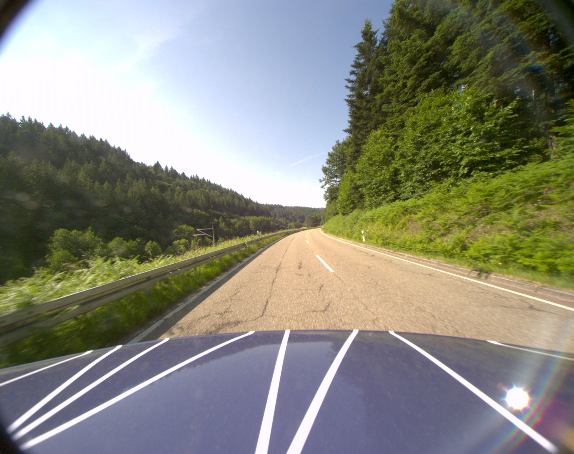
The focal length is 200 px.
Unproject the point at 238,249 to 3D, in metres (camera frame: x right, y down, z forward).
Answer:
(-2.65, 1.08, 10.74)

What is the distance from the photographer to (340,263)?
31.3 feet

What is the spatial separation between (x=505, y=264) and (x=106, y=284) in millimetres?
9531

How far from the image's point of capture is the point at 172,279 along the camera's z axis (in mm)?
4769

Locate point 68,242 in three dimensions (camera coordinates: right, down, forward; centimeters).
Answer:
(-7664, 468, 7034)

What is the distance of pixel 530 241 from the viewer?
18.6ft

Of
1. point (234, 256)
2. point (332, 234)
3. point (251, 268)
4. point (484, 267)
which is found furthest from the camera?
point (332, 234)

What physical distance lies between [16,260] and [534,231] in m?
105

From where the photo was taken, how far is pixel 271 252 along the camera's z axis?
43.3ft

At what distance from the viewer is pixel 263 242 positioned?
1749 centimetres

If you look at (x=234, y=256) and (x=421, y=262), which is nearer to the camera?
(x=421, y=262)

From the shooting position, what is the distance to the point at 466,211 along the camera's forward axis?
7990 millimetres

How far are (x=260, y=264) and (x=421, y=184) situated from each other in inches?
519

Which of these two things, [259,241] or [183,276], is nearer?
[183,276]

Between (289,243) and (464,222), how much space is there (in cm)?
1474

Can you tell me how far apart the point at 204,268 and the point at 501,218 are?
1018 centimetres

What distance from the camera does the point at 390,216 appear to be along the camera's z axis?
14952 millimetres

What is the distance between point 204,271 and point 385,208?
16.0 meters

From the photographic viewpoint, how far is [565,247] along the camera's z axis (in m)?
4.88

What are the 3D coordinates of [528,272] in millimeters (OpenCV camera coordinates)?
(5774, 1025, 4835)

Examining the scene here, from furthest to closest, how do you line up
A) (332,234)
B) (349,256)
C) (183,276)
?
(332,234) → (349,256) → (183,276)

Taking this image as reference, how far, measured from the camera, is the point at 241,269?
8214 mm

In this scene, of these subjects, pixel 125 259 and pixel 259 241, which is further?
pixel 125 259
